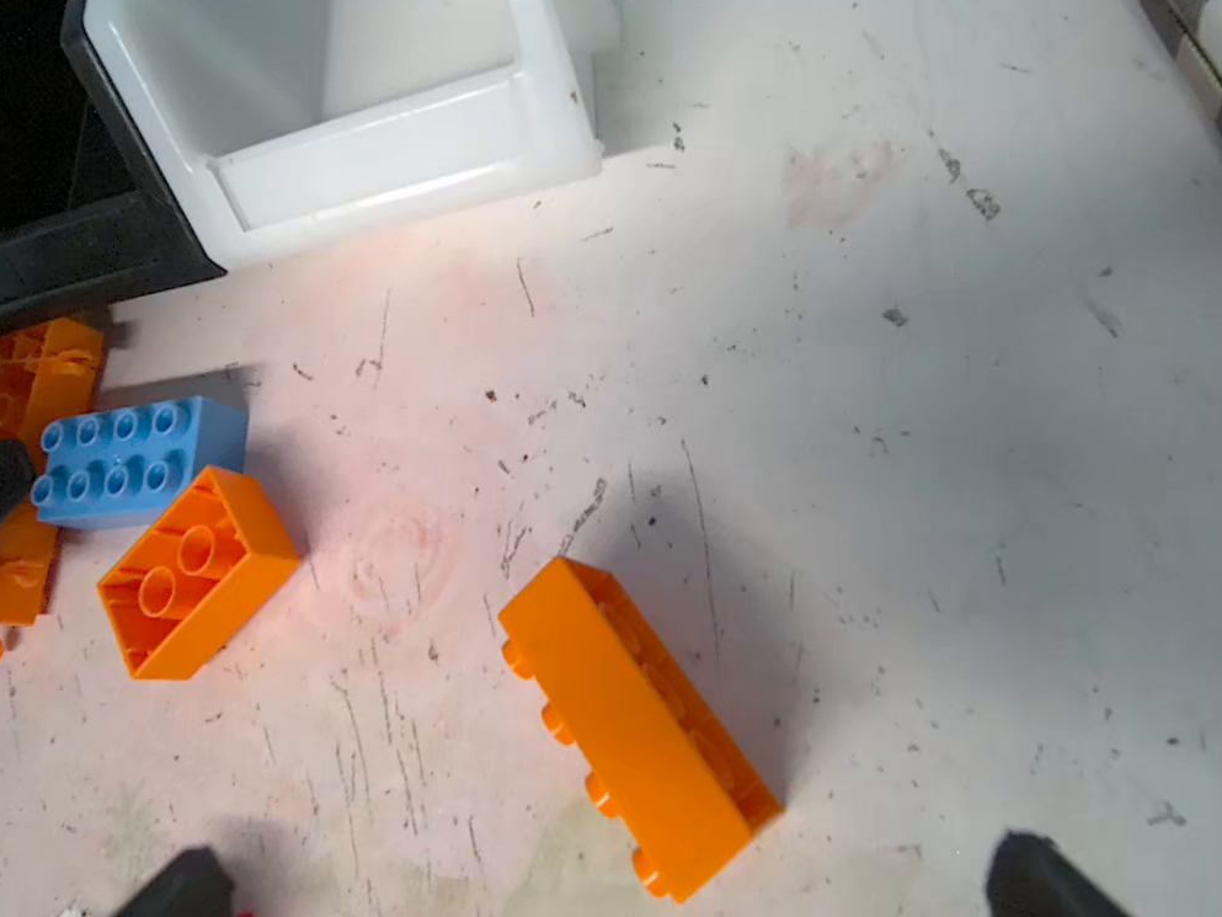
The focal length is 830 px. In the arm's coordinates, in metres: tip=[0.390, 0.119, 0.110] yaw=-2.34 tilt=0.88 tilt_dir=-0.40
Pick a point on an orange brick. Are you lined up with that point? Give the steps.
Orange brick: at (634, 724)
Spot straight below the gripper: (735, 820)
Gap right in the image ≈ -0.020 m
Gap up in the image ≈ 0.015 m
Image right, in the arm's axes = (cos(yaw), sin(yaw)) = (cos(-2.34), sin(-2.34)) = (-0.696, -0.718)
Image up, in the arm's axes = (-sin(yaw), cos(yaw)) = (0.718, -0.696)
Move = gap right × image right + gap up × image up = -0.020 × (-0.696, -0.718) + 0.015 × (0.718, -0.696) = (0.025, 0.004) m
New position = tip + move = (0.390, 0.119) + (0.025, 0.004) = (0.415, 0.123) m
Length of the move = √(0.025² + 0.004²) = 0.025 m
Lined up (within 0.02 m)? 0.025 ≥ 0.02, so no
